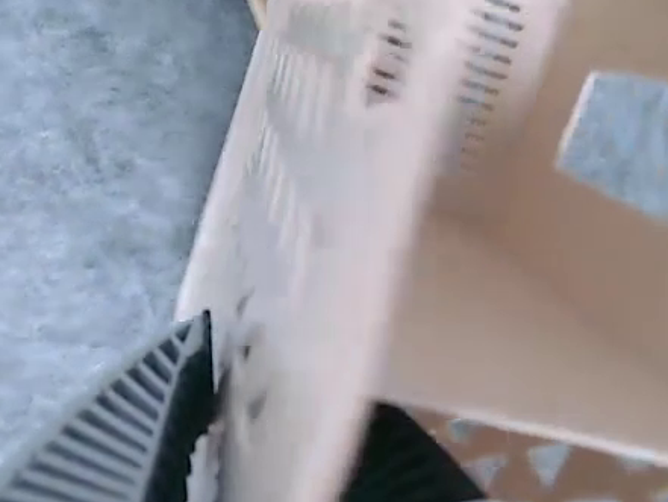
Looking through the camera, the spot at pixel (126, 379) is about 10.1 cm away.
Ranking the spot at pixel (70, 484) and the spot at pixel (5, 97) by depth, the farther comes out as the spot at pixel (5, 97).
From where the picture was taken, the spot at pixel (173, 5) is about 20.3 cm away.
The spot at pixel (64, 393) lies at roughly 24.4 cm from the camera.
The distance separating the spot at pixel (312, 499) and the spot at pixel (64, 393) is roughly 19.0 cm.
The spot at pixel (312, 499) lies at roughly 8.0 cm from the camera.
